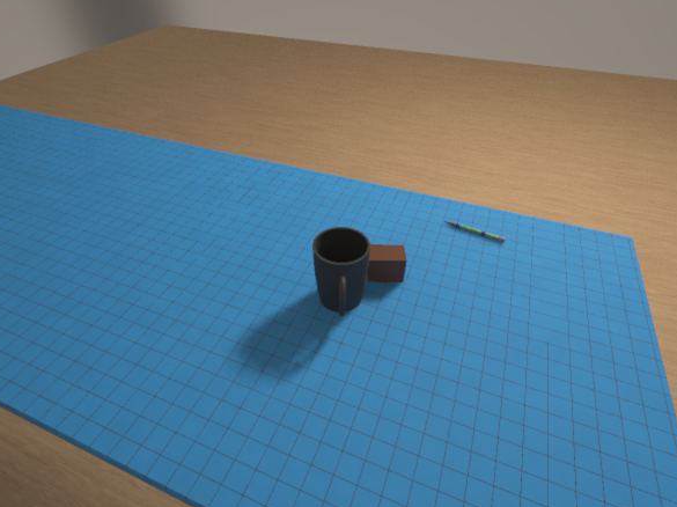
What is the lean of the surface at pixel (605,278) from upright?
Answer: ~90 degrees
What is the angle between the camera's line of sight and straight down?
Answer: ~48 degrees
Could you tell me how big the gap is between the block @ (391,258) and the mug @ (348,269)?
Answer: ~1.6cm
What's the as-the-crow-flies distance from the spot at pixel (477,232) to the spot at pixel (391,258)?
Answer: ~22.9cm
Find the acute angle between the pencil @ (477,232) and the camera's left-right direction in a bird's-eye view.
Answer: ~30 degrees
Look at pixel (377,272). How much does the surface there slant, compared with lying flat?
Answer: ~90 degrees
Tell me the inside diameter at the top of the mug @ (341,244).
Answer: ~7.9cm
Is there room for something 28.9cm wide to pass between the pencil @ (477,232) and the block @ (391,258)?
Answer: no
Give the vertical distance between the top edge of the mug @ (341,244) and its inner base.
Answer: ~10.6cm
